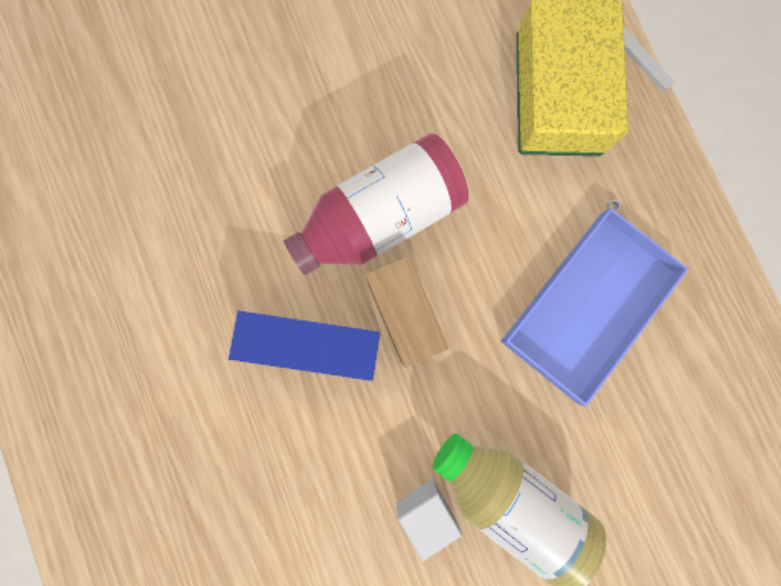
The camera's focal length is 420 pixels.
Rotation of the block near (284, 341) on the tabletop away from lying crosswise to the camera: 8°
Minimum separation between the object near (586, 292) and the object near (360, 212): 90mm
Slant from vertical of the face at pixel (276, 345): 90°
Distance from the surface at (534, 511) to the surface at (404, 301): 158mm
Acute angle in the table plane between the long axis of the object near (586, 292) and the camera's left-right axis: 51°
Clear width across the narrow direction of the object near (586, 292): 73mm
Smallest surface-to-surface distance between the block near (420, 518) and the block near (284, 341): 90mm
